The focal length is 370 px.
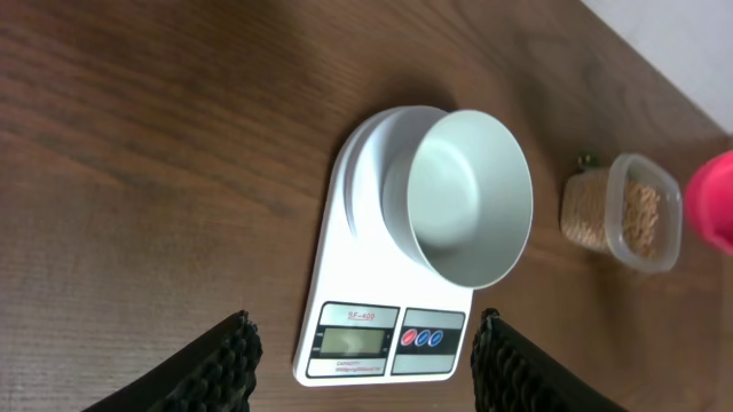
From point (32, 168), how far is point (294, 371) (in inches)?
7.55

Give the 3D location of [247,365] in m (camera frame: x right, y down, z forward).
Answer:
(-0.030, 0.039, 0.091)

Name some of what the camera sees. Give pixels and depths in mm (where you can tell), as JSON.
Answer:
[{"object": "bowl", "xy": [464, 195], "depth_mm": 303}, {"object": "clear tub", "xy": [653, 230]}]

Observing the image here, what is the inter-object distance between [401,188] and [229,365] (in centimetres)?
16.2

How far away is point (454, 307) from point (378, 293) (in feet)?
0.266

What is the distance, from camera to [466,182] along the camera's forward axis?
303mm

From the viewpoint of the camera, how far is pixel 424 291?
0.985 feet

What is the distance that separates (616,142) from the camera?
0.527 meters

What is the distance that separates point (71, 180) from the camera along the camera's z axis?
200 mm

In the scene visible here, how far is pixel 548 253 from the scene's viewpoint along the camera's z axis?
1.414ft

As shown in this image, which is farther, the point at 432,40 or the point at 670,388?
the point at 670,388

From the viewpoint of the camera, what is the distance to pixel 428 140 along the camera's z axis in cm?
27.0

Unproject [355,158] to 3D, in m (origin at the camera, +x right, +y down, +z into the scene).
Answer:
(-0.010, -0.033, 0.260)

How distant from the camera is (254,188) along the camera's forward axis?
0.253 metres

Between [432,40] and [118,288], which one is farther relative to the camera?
[432,40]

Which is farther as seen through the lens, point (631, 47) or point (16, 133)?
point (631, 47)

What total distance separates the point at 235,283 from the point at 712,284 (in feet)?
2.968

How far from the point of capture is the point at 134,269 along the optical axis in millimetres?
214
